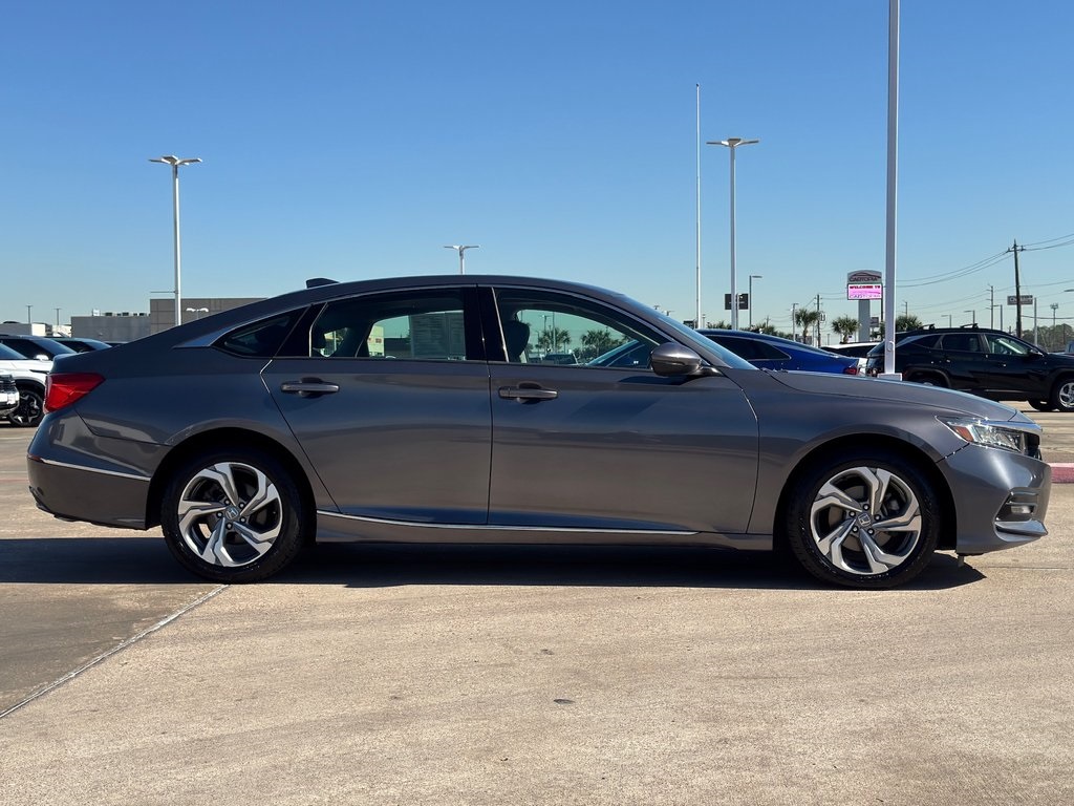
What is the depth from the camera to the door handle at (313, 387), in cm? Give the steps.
Edge pixels: (280, 387), (339, 387)
Real size parallel to the image plane ≈ 26.5 cm
Size in the image = 339 - 280 = 59 px
Focal length ≈ 1460 px
Depth = focal length · real size / size in the image = 1460 · 26.5 / 59 = 655.8 cm
